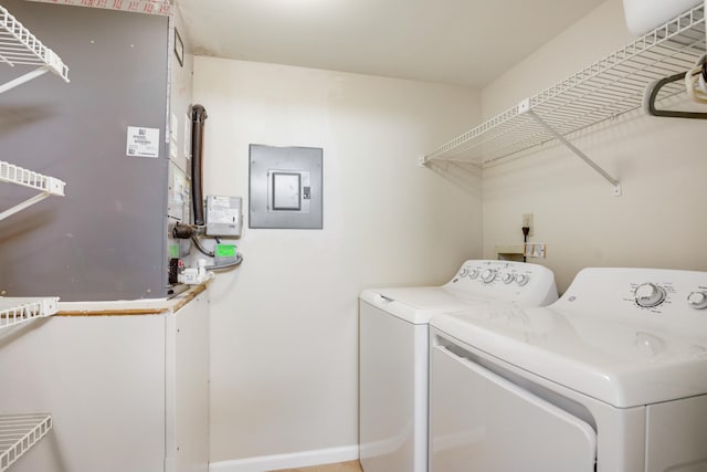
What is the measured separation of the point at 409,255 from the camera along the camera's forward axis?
6.51 feet

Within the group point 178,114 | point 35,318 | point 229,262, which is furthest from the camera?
point 229,262

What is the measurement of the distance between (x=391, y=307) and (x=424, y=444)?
1.67 ft

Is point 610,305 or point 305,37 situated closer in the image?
point 610,305

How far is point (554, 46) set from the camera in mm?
1596

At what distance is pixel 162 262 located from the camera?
1.14 metres

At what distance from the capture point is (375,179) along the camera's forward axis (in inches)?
76.7

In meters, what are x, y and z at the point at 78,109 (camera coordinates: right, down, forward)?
(-0.92, -0.42, 1.10)

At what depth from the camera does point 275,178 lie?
1.80m

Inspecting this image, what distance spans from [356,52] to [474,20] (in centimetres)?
58

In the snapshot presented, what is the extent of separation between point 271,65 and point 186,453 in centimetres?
185

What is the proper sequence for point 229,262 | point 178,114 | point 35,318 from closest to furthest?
point 35,318
point 178,114
point 229,262

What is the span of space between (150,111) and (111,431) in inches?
41.2

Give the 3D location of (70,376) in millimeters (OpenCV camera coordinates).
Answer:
(-850, 421, 990)

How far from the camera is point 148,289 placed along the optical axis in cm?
113

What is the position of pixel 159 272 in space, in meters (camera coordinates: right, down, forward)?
(-0.67, 0.13, 1.14)

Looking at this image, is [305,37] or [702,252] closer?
[702,252]

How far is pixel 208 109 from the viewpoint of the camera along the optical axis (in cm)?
173

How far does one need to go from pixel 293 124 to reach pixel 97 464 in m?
1.62

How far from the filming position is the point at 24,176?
0.85 metres

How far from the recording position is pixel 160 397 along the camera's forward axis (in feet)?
3.37

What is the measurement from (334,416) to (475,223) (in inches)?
56.5

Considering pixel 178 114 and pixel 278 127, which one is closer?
pixel 178 114
